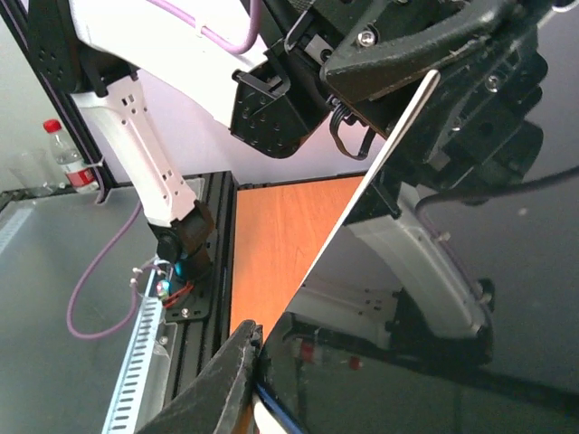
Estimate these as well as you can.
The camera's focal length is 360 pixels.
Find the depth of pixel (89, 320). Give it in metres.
about 0.571 metres

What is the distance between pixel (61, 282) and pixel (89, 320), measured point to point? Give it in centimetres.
about 12.0 centimetres

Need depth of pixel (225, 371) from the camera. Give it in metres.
about 0.067 metres

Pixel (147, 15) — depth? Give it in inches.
about 11.4 inches

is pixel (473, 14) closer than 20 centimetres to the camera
yes

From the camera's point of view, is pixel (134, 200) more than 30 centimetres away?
yes

